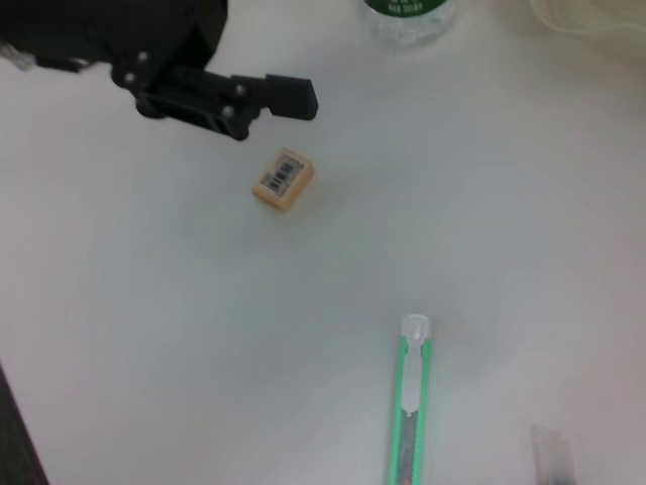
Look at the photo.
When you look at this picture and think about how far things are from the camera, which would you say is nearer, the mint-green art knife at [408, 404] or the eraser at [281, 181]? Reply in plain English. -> The mint-green art knife is the nearer one.
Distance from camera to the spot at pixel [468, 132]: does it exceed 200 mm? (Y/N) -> Y
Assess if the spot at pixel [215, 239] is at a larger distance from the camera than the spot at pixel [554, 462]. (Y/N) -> Y
